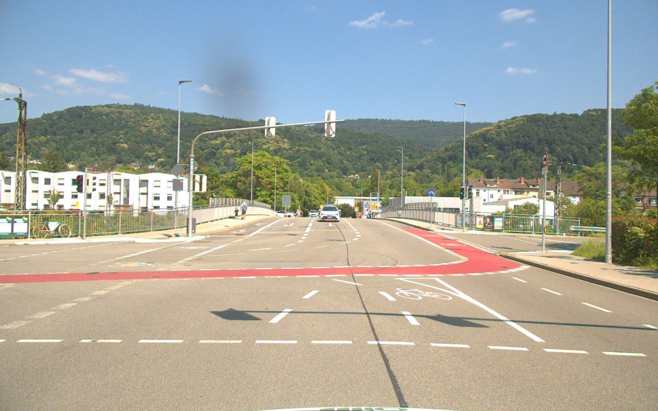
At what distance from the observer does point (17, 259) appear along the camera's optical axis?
16.6 metres

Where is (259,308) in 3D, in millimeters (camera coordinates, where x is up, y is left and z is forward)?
(-1564, 1160, 8551)

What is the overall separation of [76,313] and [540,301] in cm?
779

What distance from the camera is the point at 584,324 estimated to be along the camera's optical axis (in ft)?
26.5

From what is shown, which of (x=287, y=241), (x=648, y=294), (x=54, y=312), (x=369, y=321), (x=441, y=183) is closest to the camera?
(x=369, y=321)

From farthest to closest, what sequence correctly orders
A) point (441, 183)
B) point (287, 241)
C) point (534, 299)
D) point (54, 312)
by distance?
point (441, 183) > point (287, 241) > point (534, 299) > point (54, 312)

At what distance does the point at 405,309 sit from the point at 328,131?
67.8 ft

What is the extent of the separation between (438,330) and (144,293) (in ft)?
18.5

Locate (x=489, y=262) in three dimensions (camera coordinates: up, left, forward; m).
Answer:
(-1.88, -5.09, 18.16)

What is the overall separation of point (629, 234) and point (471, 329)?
12.8 metres

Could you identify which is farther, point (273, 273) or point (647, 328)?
point (273, 273)

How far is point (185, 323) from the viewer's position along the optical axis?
7328mm

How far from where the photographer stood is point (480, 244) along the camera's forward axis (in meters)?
27.5

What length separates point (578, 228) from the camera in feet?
134

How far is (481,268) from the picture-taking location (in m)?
16.0

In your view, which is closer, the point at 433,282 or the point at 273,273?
the point at 433,282

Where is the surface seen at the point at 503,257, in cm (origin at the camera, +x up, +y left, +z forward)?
(-195, -621, 2035)

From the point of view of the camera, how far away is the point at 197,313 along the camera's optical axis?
26.5ft

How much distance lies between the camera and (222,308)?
8.41m

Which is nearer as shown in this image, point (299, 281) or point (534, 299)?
point (534, 299)

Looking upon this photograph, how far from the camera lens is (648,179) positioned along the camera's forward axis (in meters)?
25.1

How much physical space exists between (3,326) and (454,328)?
5.89m

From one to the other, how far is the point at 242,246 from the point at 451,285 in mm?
12770
